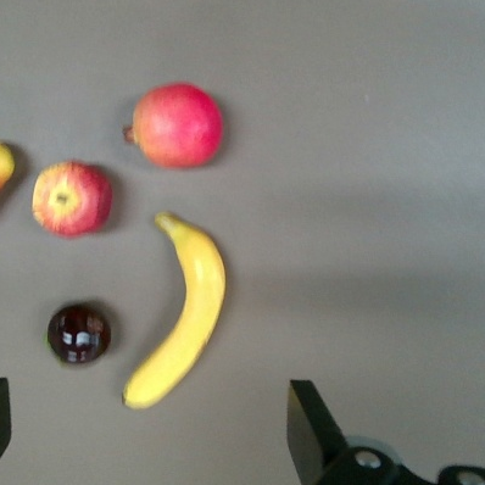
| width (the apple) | 69 millimetres. |
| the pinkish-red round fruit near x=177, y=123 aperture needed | 78 millimetres. |
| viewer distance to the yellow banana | 440 millimetres. |
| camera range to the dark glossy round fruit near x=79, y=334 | 436 millimetres. |
